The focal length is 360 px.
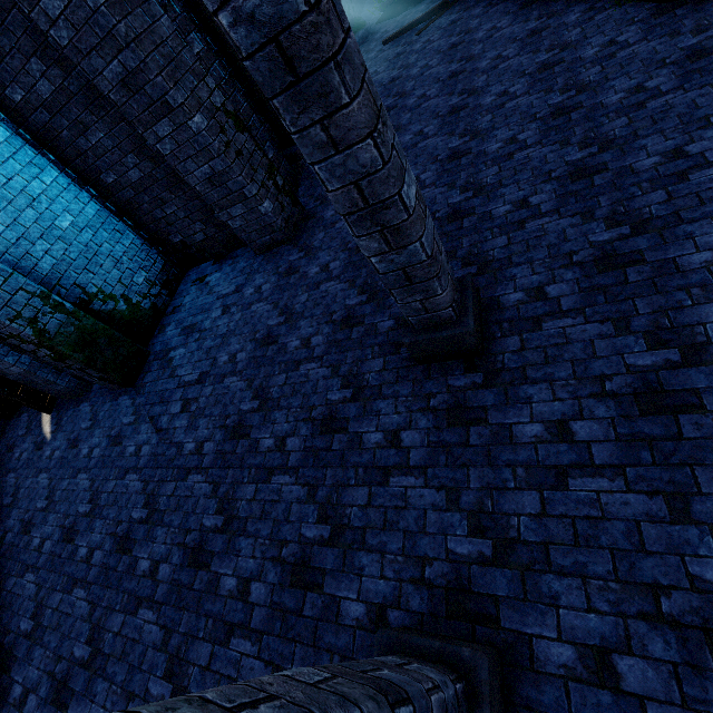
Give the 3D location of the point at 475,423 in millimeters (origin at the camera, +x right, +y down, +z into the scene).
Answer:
(1104, 627, 3318)

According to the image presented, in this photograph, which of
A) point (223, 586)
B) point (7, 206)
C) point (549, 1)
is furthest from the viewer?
point (549, 1)

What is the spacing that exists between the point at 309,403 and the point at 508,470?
2.42 m

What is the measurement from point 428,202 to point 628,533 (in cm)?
476

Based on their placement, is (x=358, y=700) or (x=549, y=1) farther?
(x=549, y=1)

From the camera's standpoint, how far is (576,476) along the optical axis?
272 cm

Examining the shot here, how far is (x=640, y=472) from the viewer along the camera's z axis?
8.37 feet

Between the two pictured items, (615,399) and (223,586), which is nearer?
(615,399)

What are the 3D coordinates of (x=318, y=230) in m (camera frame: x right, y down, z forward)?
(-0.72, -2.38, 6.70)

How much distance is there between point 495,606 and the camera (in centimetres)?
255

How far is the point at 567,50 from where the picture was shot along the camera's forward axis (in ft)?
19.0

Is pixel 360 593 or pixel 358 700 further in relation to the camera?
pixel 360 593

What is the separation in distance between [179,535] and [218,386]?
6.99 ft

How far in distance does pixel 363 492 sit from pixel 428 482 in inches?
26.1

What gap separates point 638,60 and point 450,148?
2578 mm

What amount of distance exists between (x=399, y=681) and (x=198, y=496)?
3738 millimetres

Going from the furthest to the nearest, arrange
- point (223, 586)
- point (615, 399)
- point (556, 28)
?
point (556, 28) → point (223, 586) → point (615, 399)

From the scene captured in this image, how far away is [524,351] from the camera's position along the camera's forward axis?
11.3 feet

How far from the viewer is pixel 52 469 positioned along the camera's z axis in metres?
6.84

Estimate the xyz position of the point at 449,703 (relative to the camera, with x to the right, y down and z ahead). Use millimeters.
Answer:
(458, 1708, 1755)

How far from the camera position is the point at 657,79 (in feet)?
14.7

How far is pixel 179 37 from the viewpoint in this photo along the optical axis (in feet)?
17.0

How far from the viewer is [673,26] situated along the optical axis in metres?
4.86
